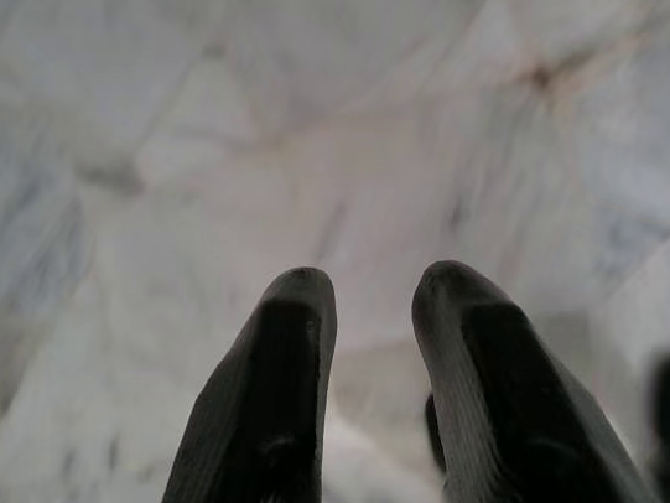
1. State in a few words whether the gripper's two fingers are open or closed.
Open, with a gap between
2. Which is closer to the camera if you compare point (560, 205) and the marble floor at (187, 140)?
That would be point (560, 205).
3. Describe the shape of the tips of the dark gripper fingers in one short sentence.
The fingers taper to narrow, rounded tips.
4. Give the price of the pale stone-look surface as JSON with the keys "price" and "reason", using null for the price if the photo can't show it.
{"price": null, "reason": "The photo does not show what the surface cost."}
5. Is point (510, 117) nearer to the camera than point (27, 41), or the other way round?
I'd say point (510, 117).
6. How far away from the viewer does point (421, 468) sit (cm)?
About 66.5 centimetres.
